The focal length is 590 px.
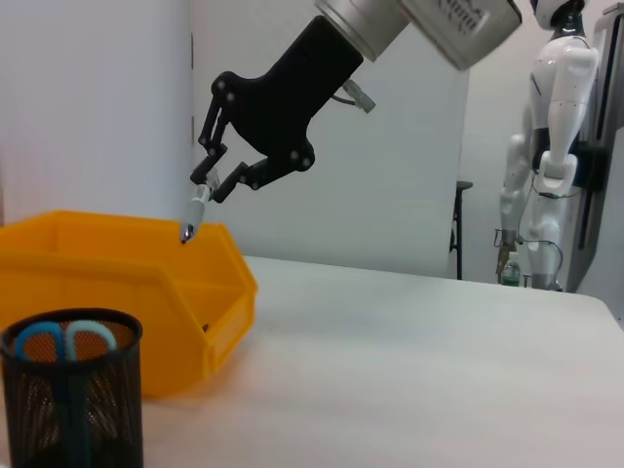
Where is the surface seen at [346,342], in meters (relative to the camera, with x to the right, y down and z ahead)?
(0.042, 0.109, 0.612)

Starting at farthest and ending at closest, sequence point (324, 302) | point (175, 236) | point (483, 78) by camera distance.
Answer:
point (483, 78) > point (324, 302) > point (175, 236)

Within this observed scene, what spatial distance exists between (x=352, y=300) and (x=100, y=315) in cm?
38.3

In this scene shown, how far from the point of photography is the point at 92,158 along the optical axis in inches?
26.25

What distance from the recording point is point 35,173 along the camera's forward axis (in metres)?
0.581

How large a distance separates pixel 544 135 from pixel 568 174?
0.738 ft

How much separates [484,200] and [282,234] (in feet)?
6.269

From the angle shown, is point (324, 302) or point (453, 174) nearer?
point (324, 302)

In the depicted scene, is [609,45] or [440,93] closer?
[440,93]

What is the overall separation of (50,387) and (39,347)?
0.068 m

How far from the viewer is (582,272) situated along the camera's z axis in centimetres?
196.5

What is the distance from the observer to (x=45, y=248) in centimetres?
58.4

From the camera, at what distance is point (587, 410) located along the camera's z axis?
504mm

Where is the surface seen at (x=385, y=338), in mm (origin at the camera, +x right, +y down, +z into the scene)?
(84, 108, 626)

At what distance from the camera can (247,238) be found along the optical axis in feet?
3.033

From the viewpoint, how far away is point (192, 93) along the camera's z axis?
88.9cm

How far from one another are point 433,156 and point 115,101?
0.419m

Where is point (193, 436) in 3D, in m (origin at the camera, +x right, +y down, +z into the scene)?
(-0.083, 0.148, 0.444)

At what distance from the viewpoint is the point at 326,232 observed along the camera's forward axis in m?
0.888

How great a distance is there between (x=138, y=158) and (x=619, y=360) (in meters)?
0.596

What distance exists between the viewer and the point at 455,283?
81.1 cm

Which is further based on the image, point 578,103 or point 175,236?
point 578,103

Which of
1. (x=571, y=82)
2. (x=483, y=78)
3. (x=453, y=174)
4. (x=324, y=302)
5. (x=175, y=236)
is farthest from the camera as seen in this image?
(x=483, y=78)
